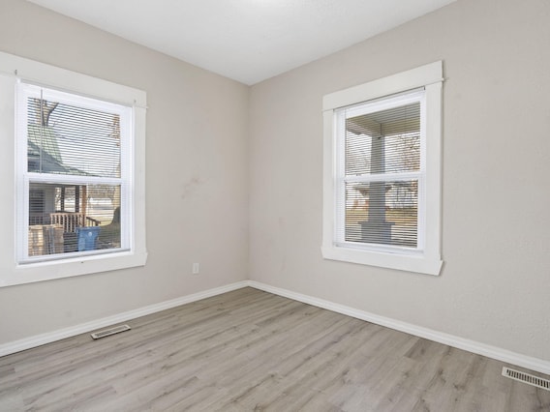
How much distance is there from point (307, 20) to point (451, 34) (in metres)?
1.20

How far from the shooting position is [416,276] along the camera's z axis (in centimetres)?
273

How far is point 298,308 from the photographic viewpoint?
3.39m

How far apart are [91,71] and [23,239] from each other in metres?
1.58

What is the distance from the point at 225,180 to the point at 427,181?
2.35 metres

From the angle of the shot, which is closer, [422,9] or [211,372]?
[211,372]

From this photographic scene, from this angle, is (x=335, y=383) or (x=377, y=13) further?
(x=377, y=13)

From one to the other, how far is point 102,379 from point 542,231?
10.4ft

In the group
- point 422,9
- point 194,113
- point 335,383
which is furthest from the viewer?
point 194,113

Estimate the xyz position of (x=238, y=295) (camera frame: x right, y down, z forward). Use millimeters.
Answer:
(-453, 1112, 3803)

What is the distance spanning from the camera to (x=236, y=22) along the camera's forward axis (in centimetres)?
279

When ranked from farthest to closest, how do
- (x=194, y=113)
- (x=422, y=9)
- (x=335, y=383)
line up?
(x=194, y=113)
(x=422, y=9)
(x=335, y=383)

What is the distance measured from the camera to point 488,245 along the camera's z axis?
7.77 ft

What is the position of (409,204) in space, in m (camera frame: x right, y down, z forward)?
(1.25, -0.01, 2.88)

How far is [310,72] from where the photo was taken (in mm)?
3541

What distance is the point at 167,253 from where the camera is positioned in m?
3.36

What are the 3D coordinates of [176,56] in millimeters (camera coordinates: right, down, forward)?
(-1089, -1655, 3383)

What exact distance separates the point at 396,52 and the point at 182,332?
3.21 metres

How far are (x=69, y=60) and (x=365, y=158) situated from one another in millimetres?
2883

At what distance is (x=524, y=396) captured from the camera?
1886 mm

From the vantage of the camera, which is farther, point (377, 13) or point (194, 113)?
point (194, 113)

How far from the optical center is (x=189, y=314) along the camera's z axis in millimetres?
3149

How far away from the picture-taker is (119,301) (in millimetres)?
2988
